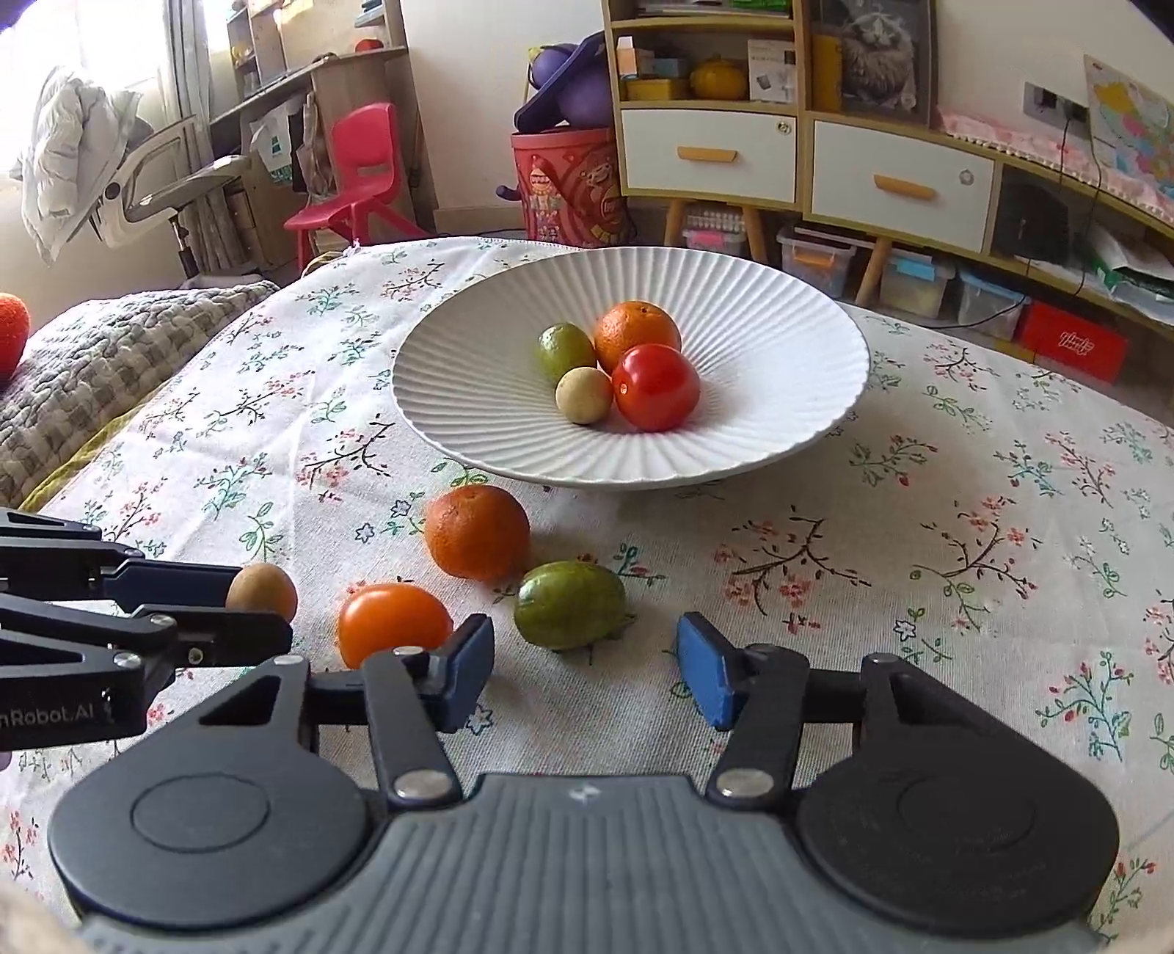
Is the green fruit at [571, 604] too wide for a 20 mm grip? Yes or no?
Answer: Yes
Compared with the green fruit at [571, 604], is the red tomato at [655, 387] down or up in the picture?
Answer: Up
